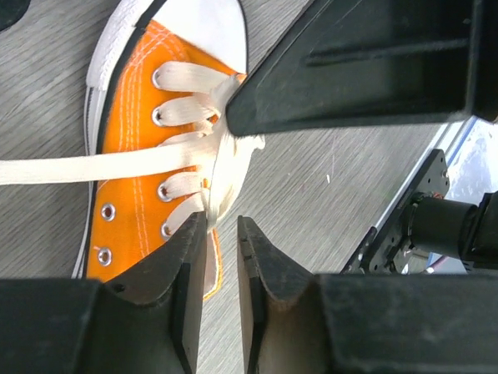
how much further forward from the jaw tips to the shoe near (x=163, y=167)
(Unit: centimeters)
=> In the pointing direction, the distance still to close between the jaws and the shoe near (x=163, y=167) is 2.0 centimeters.
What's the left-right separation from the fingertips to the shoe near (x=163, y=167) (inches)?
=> For the fingers to line up with the shoe near (x=163, y=167), the hand should shift 0.9 inches to the left.
